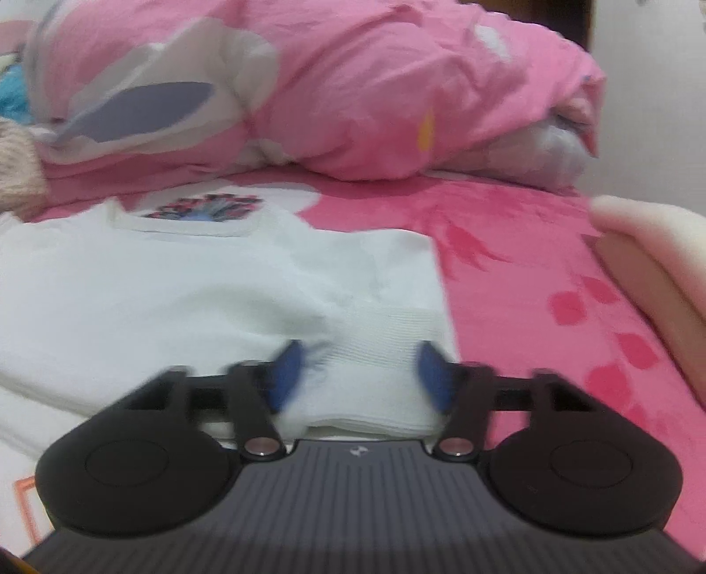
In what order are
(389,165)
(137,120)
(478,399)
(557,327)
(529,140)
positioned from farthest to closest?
1. (529,140)
2. (389,165)
3. (137,120)
4. (557,327)
5. (478,399)

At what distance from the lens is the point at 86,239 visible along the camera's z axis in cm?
21.9

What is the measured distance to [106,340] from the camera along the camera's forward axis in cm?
12.1

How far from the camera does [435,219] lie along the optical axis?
0.311 m

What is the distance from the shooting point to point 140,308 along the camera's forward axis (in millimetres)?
142

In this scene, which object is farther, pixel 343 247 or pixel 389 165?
pixel 389 165

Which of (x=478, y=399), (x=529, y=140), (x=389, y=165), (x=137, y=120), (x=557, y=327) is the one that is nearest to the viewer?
(x=478, y=399)

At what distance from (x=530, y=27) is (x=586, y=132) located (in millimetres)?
222

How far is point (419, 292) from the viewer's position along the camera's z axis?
187 mm

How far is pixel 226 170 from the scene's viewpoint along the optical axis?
0.343 metres

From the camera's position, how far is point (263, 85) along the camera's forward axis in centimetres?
27.3

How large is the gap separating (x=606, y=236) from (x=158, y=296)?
40.5cm

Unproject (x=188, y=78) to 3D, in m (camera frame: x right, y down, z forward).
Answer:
(-0.160, -0.184, 0.236)

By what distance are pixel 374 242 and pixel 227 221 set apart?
0.434 ft

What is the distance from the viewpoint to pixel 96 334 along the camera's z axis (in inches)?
4.82

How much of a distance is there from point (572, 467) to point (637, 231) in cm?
30.3

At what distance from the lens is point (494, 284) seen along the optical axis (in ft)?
0.756

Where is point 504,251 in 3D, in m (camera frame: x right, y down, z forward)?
(0.131, -0.021, 0.275)

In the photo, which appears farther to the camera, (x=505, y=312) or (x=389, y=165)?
(x=389, y=165)

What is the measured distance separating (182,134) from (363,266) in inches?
9.69

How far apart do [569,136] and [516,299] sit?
396 millimetres

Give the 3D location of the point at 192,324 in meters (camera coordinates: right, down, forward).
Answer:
(-0.079, 0.024, 0.139)

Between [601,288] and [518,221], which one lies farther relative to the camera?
[518,221]
